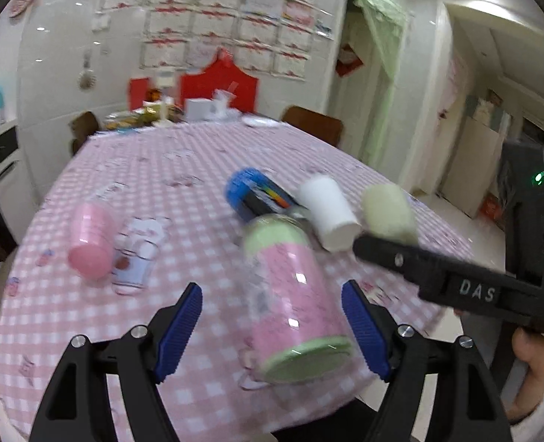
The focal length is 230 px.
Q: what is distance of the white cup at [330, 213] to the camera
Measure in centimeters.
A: The depth is 26.9 cm.
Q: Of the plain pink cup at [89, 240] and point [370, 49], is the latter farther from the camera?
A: yes
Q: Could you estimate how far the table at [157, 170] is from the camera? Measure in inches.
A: Roughly 16.2 in.
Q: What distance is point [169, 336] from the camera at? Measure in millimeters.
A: 65 mm from the camera.
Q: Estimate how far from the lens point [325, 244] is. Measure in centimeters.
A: Its depth is about 27.2 cm.
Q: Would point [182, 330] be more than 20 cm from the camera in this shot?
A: no
